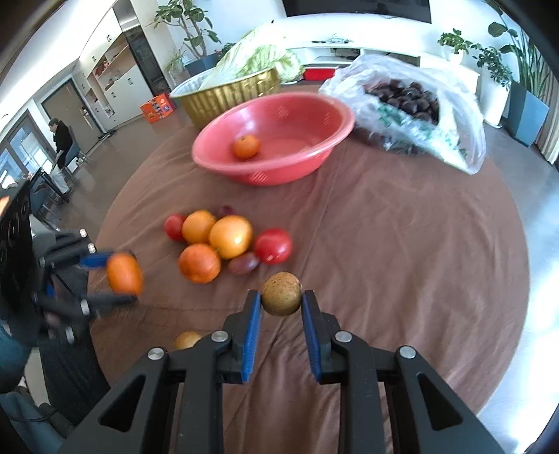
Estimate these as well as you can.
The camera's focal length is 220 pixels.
Relative to the camera, the gold basin located at (223, 94) sits at a depth of 0.29 metres.
From the viewpoint of this photo, the red basket located at (314, 115) is 0.26 metres away.
Relative to the camera, the round table located at (419, 244) sits at a depth of 0.17 metres.
Between point (324, 62) and point (193, 87), the more distant from the lens is point (324, 62).
Seen from the camera, of point (150, 337) and the small brown round fruit located at (281, 293) the further one is point (150, 337).
In the real scene, the small brown round fruit located at (281, 293) and point (324, 62) are separated by 2.16 metres, point to point.
The range from the camera to the orange located at (246, 146) is 0.26 metres.
Compared with point (418, 314), point (238, 197) is farther from the lens by 0.11 metres.
